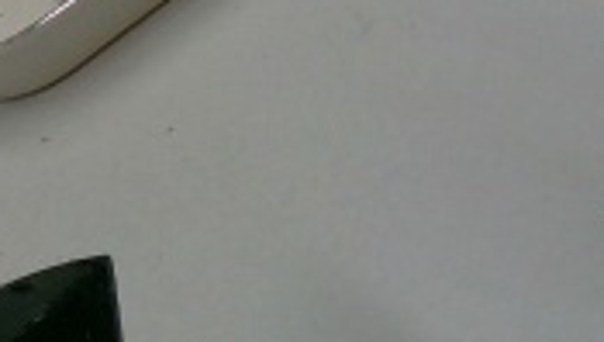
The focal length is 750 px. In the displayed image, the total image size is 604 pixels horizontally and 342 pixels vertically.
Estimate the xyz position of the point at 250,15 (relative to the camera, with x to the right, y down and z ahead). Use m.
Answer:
(-0.012, -0.038, 0.194)

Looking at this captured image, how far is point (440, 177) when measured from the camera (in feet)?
0.468

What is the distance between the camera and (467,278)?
0.127m

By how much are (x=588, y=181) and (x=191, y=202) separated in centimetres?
8.0

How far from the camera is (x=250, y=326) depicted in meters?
0.135

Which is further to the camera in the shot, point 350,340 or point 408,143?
point 408,143

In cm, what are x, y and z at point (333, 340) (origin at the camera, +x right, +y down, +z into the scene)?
(0.6, 2.9, 12.8)

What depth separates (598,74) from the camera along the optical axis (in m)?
0.147

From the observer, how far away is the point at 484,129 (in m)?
0.147

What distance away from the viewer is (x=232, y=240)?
14.9cm

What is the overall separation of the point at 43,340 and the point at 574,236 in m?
0.088

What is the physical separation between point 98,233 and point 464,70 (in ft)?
0.274

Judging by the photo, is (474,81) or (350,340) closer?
(350,340)

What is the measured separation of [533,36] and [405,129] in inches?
1.41

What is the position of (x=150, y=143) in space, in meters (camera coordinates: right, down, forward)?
(-0.033, -0.006, 0.175)

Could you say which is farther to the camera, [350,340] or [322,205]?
[322,205]

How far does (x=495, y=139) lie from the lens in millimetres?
145

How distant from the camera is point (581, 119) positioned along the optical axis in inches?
5.54

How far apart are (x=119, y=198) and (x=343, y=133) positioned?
5.0cm

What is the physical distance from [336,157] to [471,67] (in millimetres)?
35

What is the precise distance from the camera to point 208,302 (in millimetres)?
142
